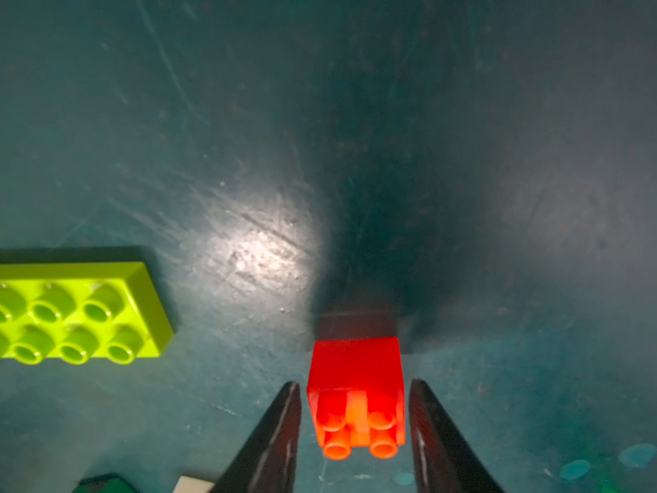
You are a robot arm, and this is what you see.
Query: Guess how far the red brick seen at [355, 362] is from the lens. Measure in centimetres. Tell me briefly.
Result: Roughly 9.5 centimetres from the viewpoint.
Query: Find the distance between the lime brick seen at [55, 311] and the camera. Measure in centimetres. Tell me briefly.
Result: Depth: 8.9 centimetres.
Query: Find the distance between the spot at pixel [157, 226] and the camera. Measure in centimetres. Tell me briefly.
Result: Around 9.4 centimetres.
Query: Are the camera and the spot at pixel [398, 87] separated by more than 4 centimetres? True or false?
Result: True.
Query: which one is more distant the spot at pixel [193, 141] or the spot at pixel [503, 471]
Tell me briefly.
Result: The spot at pixel [503, 471] is further away.
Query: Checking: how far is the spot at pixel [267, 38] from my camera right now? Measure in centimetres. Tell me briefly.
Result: The depth is 6.8 centimetres.
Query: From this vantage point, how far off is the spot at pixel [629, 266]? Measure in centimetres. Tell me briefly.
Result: It's 8.5 centimetres away.
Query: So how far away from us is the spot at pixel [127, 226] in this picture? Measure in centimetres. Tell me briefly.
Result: Roughly 9.5 centimetres from the viewpoint.
